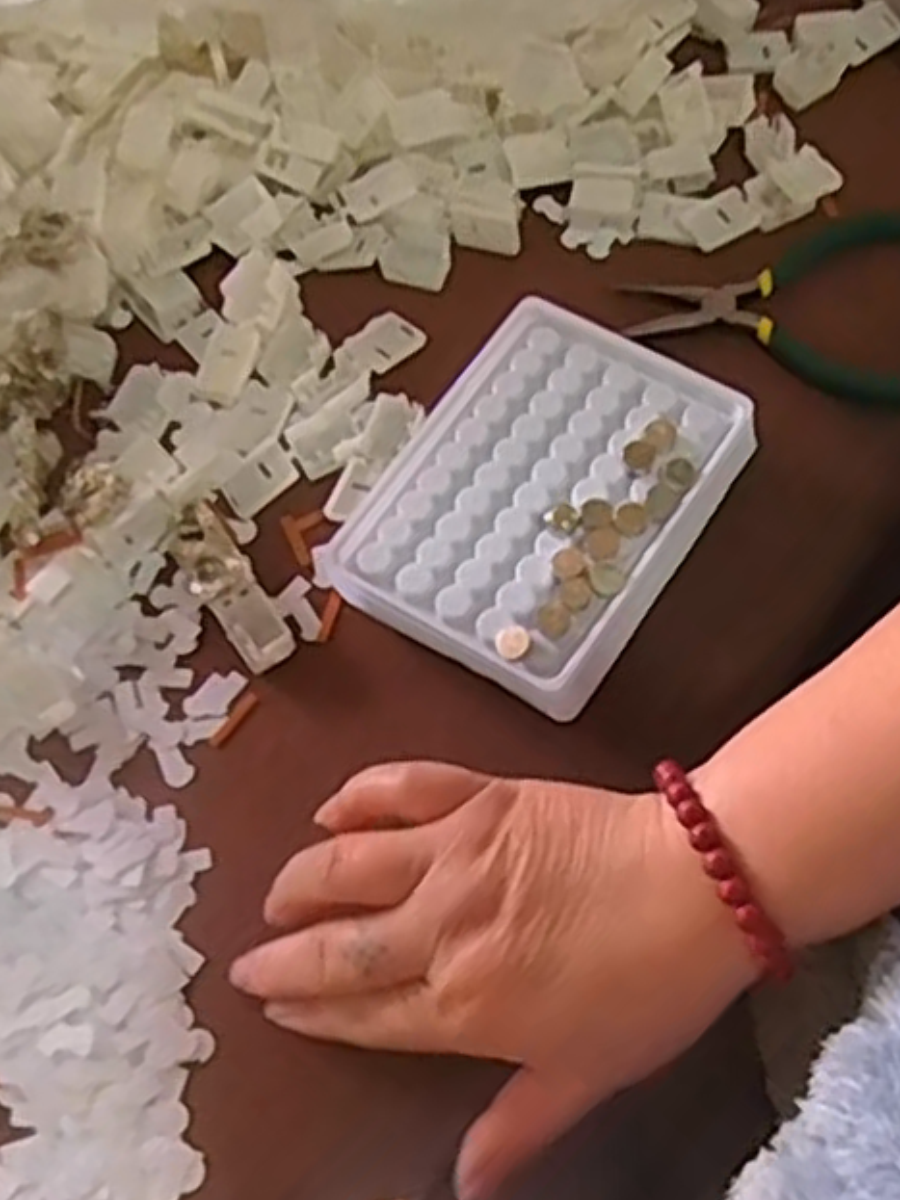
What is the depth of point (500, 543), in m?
0.39
